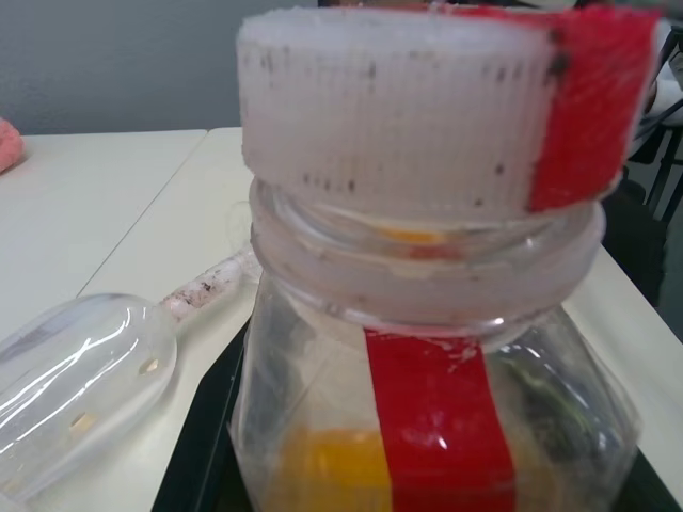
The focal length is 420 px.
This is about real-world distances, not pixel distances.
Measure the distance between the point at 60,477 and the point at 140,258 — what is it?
6.84 inches

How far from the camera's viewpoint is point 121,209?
15.67 inches

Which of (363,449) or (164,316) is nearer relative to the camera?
(363,449)

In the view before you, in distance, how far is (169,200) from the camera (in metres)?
0.409

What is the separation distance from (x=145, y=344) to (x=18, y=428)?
57 millimetres

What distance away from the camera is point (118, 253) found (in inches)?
13.29

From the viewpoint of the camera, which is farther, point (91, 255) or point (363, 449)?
point (91, 255)

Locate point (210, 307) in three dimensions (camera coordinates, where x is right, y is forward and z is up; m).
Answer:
(-0.086, 0.274, -0.031)

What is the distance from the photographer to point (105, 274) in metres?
0.316

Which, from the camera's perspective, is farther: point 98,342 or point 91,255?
point 91,255

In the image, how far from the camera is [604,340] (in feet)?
0.790

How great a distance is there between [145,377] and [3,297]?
186 millimetres

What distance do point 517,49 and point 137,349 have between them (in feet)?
0.662

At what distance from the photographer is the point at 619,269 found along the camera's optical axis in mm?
292

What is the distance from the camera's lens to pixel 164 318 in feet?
0.699

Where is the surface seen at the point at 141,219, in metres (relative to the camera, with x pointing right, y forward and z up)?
(-0.183, 0.380, 0.038)

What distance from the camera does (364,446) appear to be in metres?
0.069

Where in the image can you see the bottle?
[427,353]
